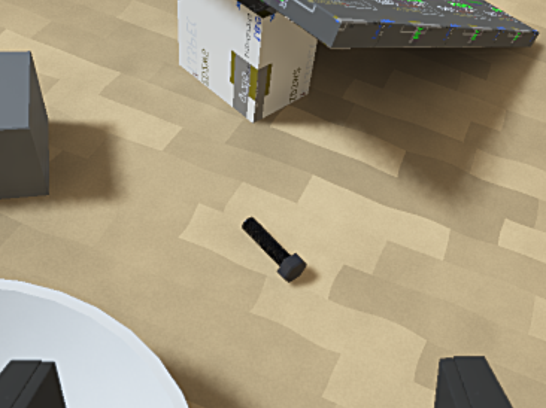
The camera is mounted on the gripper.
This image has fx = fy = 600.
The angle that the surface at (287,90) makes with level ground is 90 deg.
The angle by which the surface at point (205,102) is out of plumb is 90 deg.
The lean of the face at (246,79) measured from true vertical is 0 deg.
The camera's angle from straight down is 42 deg.
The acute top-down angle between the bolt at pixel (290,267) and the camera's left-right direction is 50 deg.
